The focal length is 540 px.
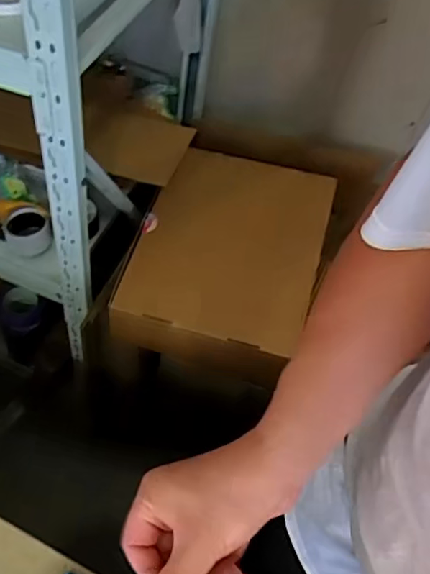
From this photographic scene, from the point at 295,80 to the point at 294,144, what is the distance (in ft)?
0.51

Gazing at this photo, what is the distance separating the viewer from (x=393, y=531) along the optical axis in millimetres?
368

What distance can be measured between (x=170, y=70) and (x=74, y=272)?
1.774 feet

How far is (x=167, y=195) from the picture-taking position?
1004mm

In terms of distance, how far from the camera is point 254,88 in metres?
1.22

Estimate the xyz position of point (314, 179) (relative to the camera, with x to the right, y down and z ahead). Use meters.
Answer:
(0.171, -0.193, 1.138)

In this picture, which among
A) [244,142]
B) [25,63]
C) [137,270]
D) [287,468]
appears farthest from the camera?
[244,142]

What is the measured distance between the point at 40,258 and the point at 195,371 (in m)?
0.36

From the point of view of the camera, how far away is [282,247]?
116.2 cm

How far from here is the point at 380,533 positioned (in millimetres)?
380

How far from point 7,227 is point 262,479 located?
821mm

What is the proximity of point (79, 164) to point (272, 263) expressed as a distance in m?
0.53

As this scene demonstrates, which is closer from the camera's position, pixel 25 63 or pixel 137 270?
pixel 25 63

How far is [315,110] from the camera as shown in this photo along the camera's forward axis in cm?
125.4

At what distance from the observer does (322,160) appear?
1156 mm

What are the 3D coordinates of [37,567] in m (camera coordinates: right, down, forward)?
(-0.198, 0.317, 0.541)

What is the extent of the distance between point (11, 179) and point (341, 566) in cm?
84.4

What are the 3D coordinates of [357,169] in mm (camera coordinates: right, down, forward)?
(253, -214, 1174)

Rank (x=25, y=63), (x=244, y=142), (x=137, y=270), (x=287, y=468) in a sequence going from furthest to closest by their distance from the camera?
1. (x=244, y=142)
2. (x=137, y=270)
3. (x=25, y=63)
4. (x=287, y=468)

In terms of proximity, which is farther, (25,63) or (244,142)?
(244,142)

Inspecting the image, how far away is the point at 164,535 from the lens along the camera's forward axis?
36.2cm

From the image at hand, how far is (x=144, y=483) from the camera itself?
0.36m
